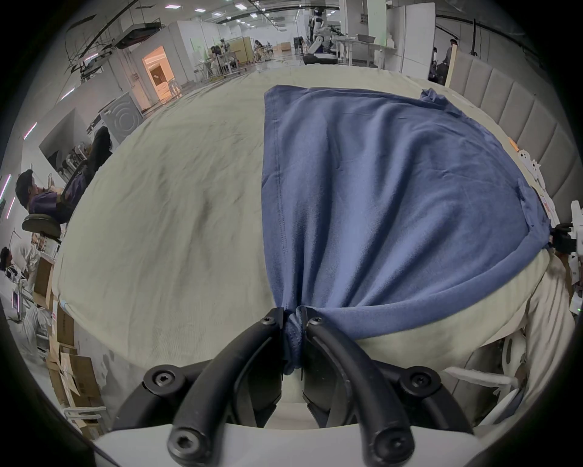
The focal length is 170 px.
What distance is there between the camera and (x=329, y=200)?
0.499ft

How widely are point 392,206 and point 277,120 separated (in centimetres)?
22.5

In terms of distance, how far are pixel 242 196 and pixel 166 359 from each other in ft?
0.566

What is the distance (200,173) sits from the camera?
199 millimetres

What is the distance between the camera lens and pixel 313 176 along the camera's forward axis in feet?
0.536

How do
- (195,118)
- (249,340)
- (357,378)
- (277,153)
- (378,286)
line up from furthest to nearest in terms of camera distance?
(195,118), (277,153), (378,286), (249,340), (357,378)

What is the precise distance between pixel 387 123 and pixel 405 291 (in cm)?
26.7

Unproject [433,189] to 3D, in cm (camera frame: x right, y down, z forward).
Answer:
(16.4, -5.2, 15.2)

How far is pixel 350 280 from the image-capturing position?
0.115 m

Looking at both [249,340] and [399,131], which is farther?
[399,131]

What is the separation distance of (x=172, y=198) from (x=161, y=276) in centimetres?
10.4

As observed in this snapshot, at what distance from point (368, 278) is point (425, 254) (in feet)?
0.192

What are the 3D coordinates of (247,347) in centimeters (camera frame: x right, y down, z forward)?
(-1.9, 4.9, 6.3)

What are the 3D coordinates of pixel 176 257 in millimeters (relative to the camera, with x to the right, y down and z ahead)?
(-111, 22, 143)

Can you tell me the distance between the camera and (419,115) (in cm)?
25.3

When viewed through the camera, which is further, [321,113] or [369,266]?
[321,113]

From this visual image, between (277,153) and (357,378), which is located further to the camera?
(277,153)

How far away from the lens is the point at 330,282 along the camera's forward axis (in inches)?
4.68

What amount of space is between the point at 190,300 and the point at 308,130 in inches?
9.72

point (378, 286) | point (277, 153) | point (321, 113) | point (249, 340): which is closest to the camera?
point (249, 340)

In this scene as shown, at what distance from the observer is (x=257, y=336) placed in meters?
0.073

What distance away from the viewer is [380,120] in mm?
229

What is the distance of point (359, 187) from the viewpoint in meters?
0.157
